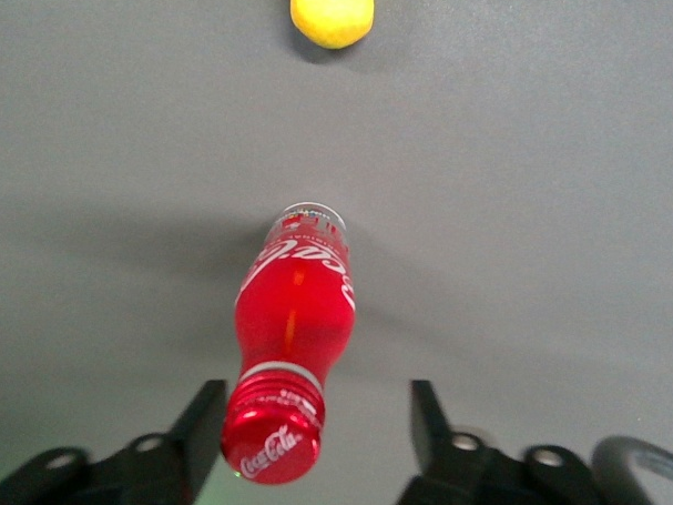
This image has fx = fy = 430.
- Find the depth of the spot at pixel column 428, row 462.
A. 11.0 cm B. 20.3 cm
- A
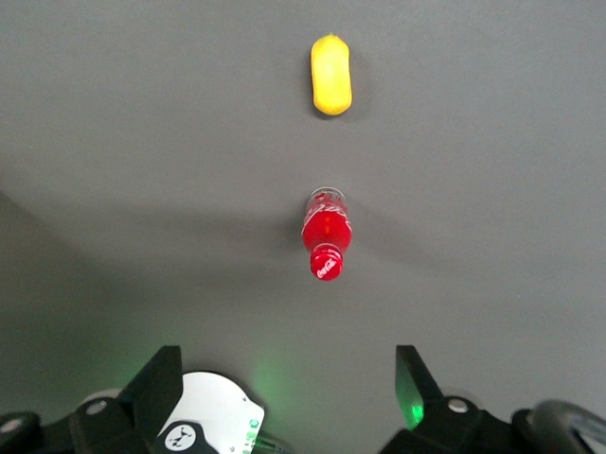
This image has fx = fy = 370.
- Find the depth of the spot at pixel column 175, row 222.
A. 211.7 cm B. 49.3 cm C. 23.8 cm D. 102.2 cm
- B
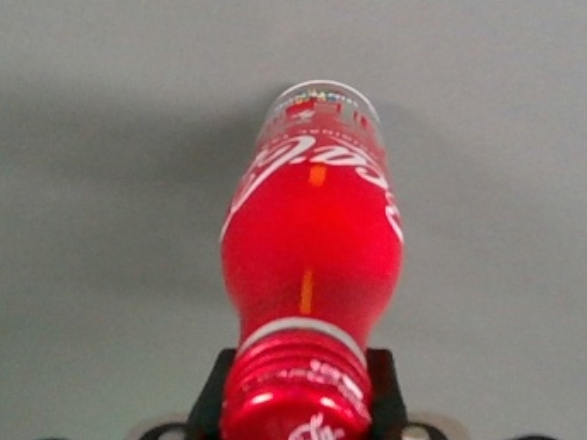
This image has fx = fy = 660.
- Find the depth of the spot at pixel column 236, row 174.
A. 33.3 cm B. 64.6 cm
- A
